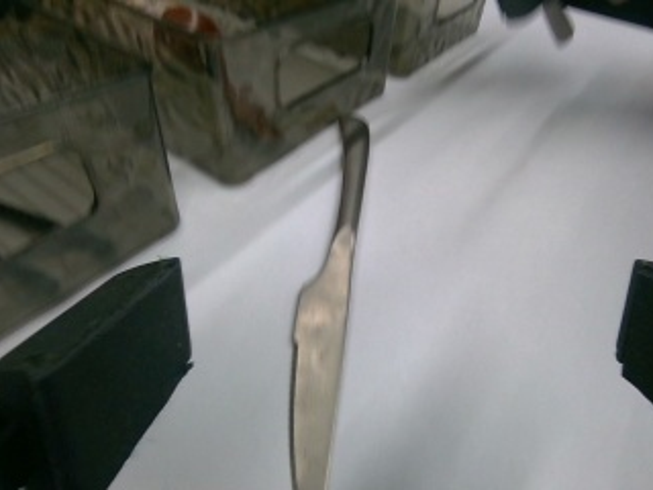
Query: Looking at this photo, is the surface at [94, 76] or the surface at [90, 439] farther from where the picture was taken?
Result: surface at [94, 76]
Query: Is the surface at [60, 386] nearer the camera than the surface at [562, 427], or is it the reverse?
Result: surface at [60, 386]
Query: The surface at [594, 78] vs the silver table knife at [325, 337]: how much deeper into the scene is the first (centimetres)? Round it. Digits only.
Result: 18
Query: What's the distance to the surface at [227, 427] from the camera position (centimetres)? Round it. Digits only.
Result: 15
